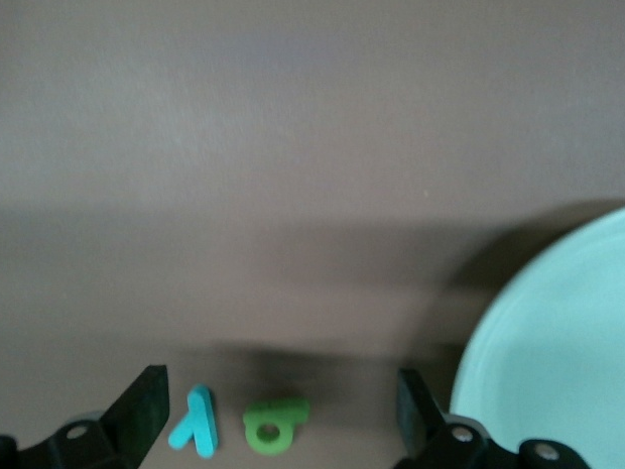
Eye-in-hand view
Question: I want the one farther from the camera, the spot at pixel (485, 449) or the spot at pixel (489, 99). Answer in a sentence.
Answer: My answer is the spot at pixel (489, 99).

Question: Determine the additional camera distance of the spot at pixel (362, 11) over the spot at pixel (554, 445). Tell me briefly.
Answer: About 7.3 cm further away.

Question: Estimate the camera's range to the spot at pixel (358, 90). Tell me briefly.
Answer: 17.4 cm or so.

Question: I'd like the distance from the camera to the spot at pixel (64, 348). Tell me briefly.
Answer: About 19.8 cm from the camera.

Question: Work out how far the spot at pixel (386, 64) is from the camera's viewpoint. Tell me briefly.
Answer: Approximately 17.2 cm.

